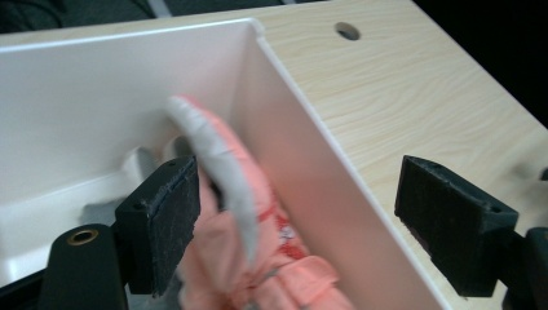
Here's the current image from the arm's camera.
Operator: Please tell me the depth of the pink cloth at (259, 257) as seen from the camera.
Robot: 179 mm.
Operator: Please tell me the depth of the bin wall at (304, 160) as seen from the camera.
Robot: 219 mm.
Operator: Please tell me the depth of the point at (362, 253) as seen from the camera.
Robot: 197 mm.
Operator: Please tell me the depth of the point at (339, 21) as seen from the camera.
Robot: 502 mm.
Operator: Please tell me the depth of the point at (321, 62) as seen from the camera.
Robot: 432 mm.
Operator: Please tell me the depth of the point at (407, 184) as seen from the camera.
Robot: 92 mm.
